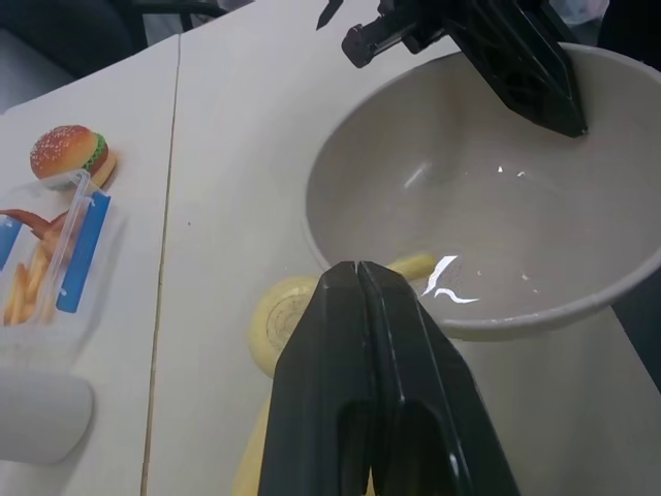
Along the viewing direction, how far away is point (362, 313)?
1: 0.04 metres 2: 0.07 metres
2
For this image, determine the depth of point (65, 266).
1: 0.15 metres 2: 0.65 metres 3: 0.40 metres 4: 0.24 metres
3
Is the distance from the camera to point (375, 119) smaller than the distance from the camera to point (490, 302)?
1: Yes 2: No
2
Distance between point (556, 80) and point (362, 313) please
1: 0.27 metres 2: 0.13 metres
2
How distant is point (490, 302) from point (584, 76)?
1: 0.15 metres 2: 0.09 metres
2
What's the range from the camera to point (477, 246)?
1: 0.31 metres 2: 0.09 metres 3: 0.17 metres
3
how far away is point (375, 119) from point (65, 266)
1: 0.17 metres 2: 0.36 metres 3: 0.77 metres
2
